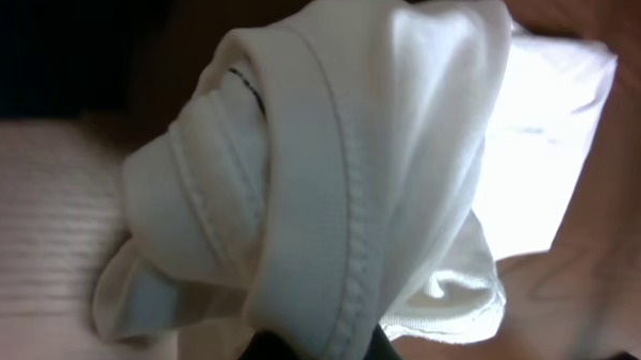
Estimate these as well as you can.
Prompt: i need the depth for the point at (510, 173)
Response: 0.288 meters, roughly.

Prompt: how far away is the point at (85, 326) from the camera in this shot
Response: Maybe 0.169 meters.

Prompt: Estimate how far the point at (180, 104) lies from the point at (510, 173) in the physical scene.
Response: About 0.259 meters, straight-line.

